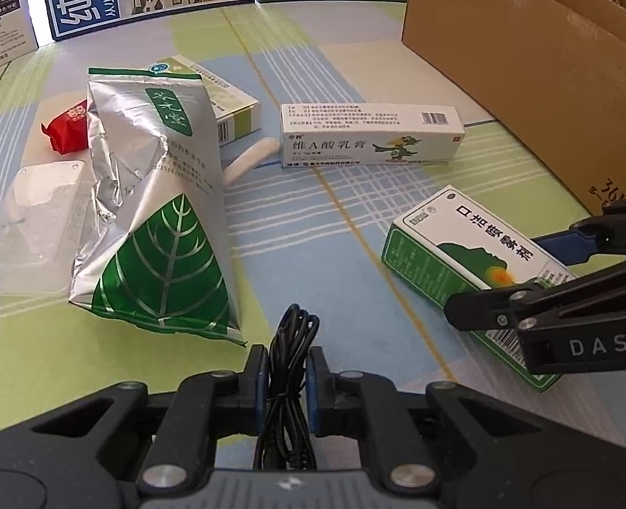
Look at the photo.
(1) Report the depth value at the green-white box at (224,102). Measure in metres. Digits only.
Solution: 0.285
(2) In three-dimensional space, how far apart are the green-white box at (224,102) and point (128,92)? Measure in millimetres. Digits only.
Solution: 80
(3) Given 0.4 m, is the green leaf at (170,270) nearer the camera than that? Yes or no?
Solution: Yes.
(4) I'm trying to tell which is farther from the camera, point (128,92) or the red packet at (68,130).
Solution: red packet at (68,130)
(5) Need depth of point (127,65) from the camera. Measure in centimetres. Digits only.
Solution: 37.2
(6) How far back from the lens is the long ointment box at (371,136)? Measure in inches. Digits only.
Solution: 10.4
